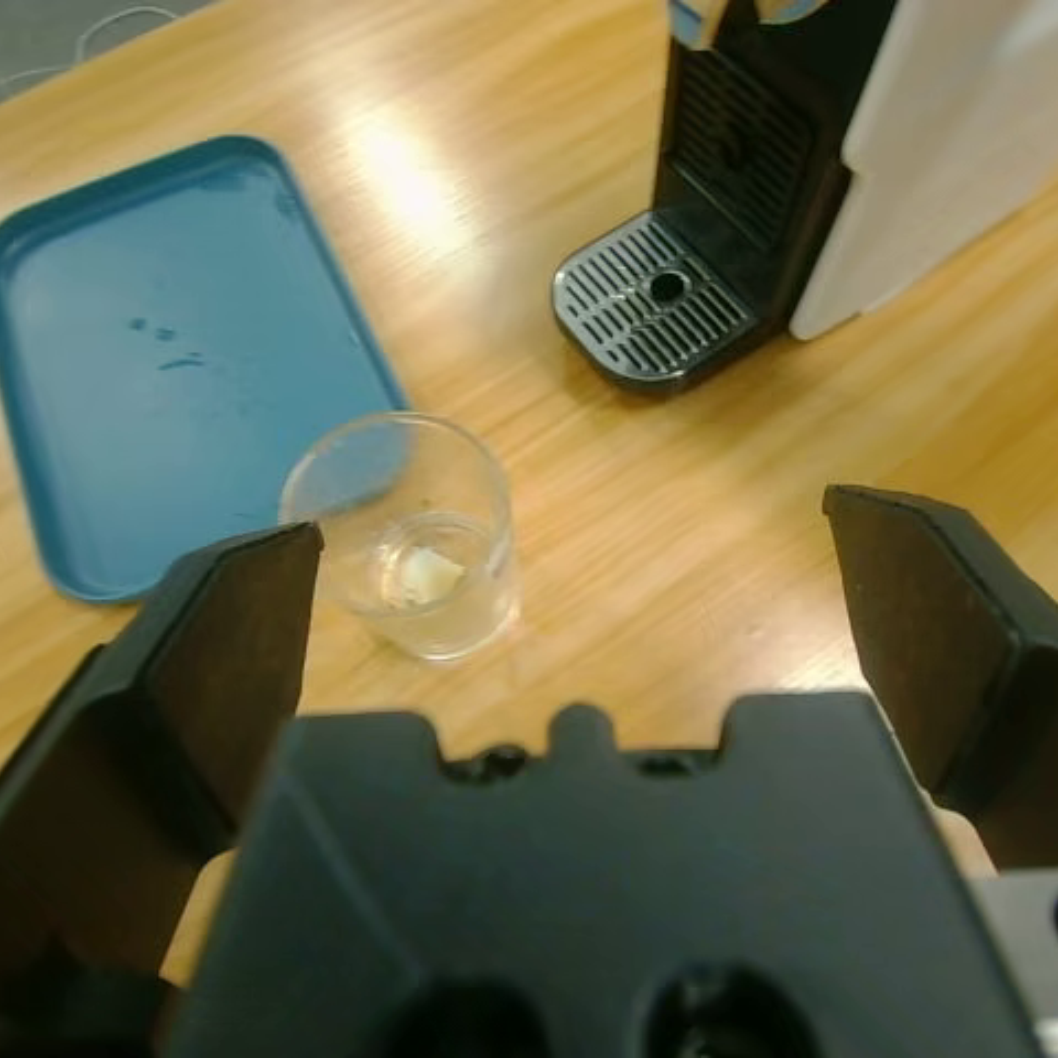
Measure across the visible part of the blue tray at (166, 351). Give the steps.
Physical span ≈ 17.2 cm
Edges: (10, 438), (339, 274)
Span in the image = √((339 - 10)² + (438 - 274)²) = 368 px
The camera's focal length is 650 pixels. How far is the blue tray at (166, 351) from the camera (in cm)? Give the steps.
Distance = focal length · physical span / span in the image = 650 · 17.2 / 368 = 30.4 cm
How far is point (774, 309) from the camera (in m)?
0.296
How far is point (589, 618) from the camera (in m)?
0.283
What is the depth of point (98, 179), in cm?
34.0
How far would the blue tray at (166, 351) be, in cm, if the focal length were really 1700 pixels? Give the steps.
Distance = focal length · physical span / span in the image = 1700 · 17.2 / 368 = 79.5 cm
